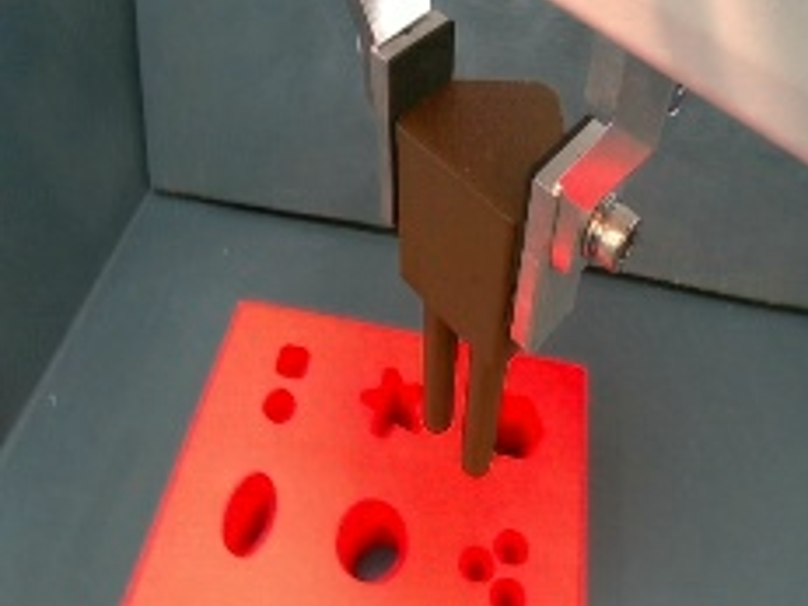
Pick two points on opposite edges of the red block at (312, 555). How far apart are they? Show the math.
Physical size ~ 23.0 cm
Edges: (145, 555), (582, 555)
Size in the image = 582 - 145 = 437 px
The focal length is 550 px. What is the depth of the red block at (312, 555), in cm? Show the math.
Distance = focal length * physical size / size in the image = 550 * 23.0 / 437 = 28.9 cm
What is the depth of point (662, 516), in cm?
35.0
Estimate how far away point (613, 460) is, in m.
0.37
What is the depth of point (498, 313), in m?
0.13
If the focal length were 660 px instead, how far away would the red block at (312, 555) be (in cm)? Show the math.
Distance = focal length * physical size / size in the image = 660 * 23.0 / 437 = 34.7 cm
